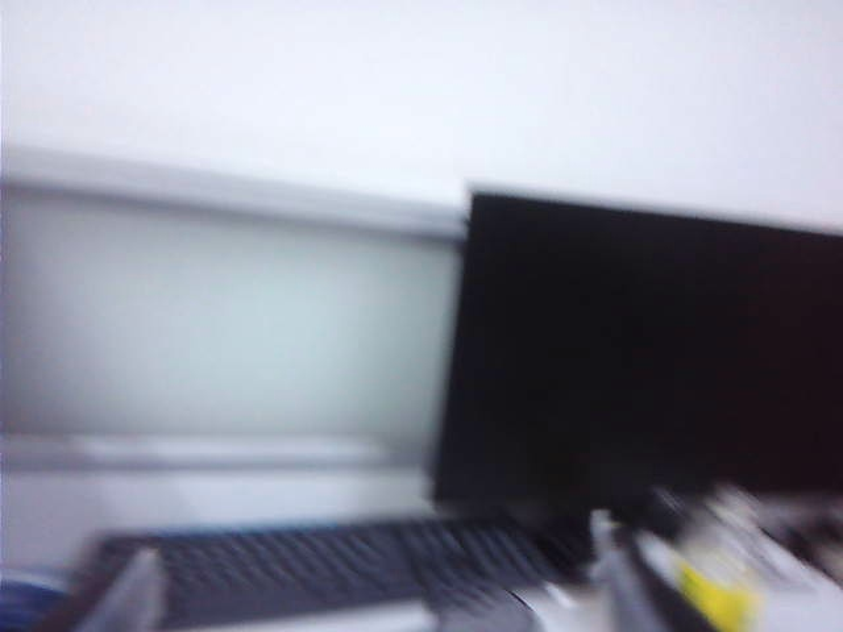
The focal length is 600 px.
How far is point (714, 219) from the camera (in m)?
0.584
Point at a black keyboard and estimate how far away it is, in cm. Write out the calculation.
Location: (258, 573)
Endpoints: (167, 580), (546, 559)
Size in pixels = sqrt((546 - 167)^2 + (580 - 559)^2) = 380 px
True size ≈ 35.8 cm
Depth = focal length * true size / size in pixels = 600 * 35.8 / 380 = 56.5 cm
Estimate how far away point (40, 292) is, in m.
0.560
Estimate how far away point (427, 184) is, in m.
0.606
